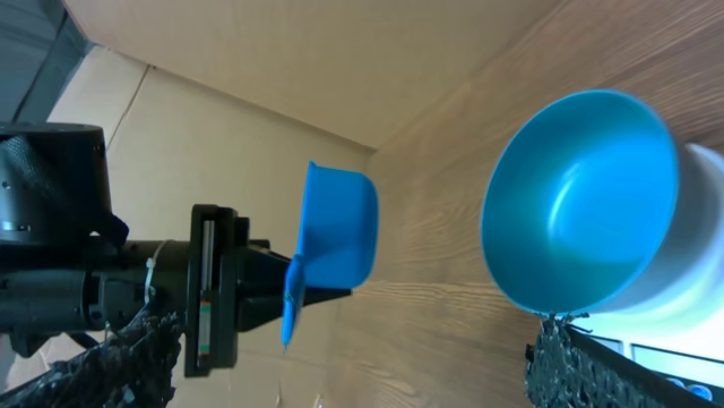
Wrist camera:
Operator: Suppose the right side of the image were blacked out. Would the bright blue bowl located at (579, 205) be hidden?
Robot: yes
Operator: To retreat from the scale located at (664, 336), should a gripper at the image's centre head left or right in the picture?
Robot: left
